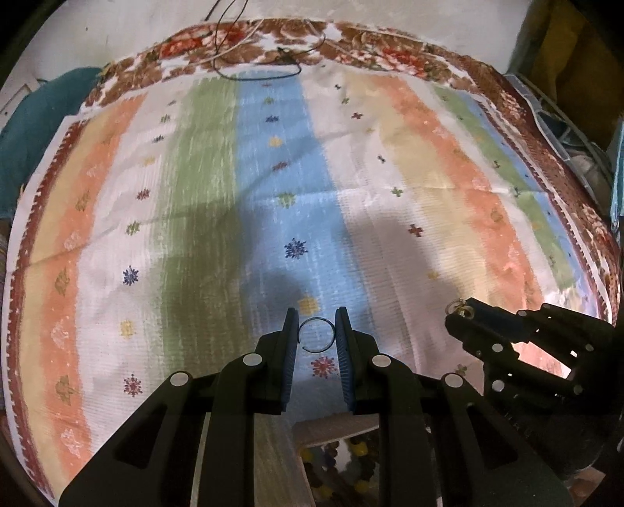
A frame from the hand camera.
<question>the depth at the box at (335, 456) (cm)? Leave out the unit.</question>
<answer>15.4</answer>
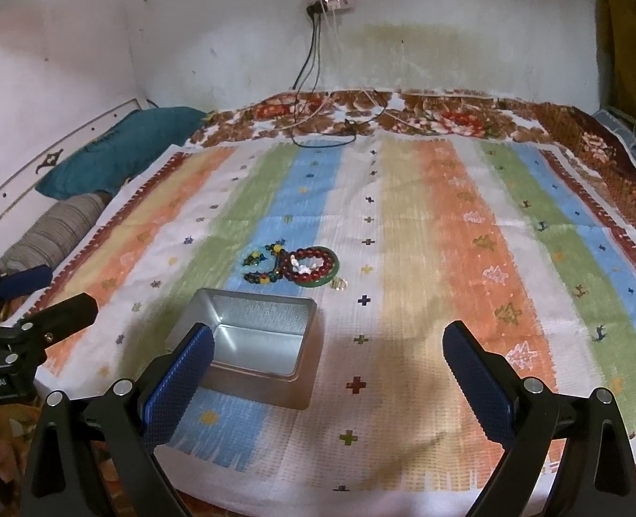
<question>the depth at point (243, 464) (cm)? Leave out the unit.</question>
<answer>20.5</answer>
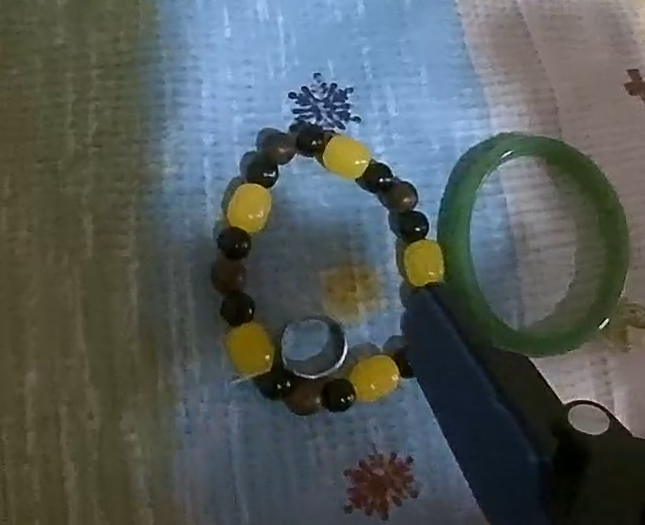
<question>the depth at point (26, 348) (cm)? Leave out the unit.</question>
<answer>15.1</answer>
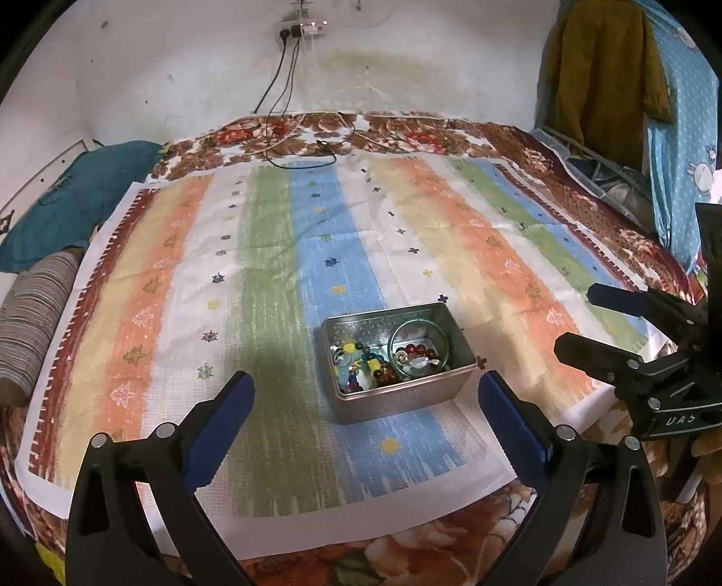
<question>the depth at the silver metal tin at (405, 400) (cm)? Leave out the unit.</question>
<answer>25.4</answer>
